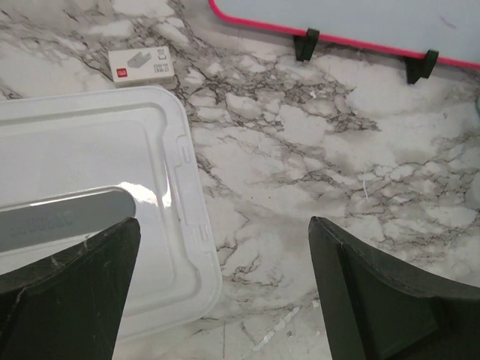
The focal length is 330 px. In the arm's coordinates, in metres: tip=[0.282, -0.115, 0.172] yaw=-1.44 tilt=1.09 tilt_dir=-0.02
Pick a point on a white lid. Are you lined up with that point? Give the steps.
White lid: pixel (19, 153)
Going straight down, the gripper lands at: (187, 236)
Offset right in the picture ≈ -0.140 m
Offset up in the picture ≈ 0.067 m
Picture right, in the arm's axes = (cos(yaw), sin(yaw)) = (cos(-1.44), sin(-1.44)) = (0.130, -0.991)
Picture up, in the arm's axes = (-sin(yaw), cos(yaw)) = (0.991, 0.130)
Move = offset right · picture right + offset up · picture up = -0.140 · (0.130, -0.991) + 0.067 · (0.991, 0.130) = (0.048, 0.147) m
New position = tip + move = (0.282, -0.115) + (0.048, 0.147) = (0.330, 0.032) m
Length of the move = √(0.048² + 0.147²) = 0.155 m
Lined up (within 0.02 m)? 0.155 ≥ 0.02, so no
